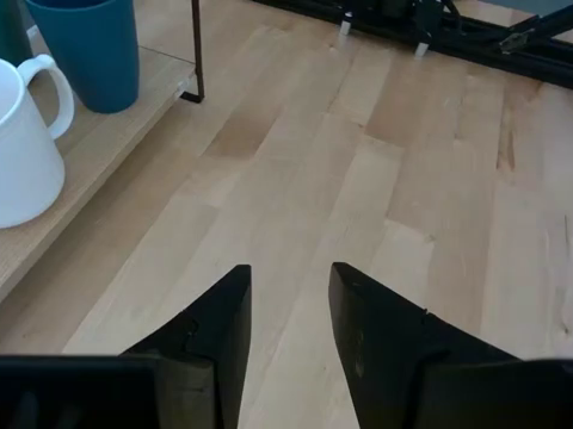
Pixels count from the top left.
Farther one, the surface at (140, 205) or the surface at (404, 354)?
the surface at (140, 205)
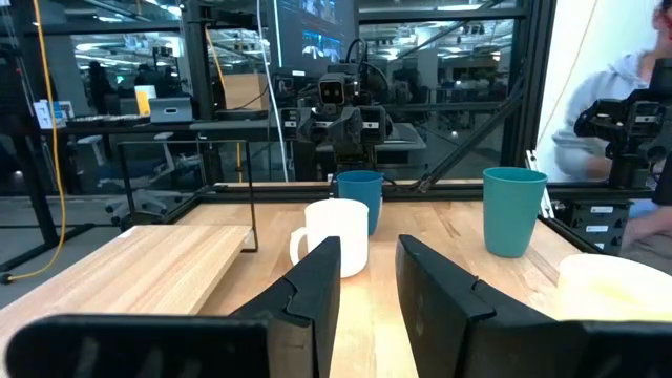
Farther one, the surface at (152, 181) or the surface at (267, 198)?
the surface at (152, 181)
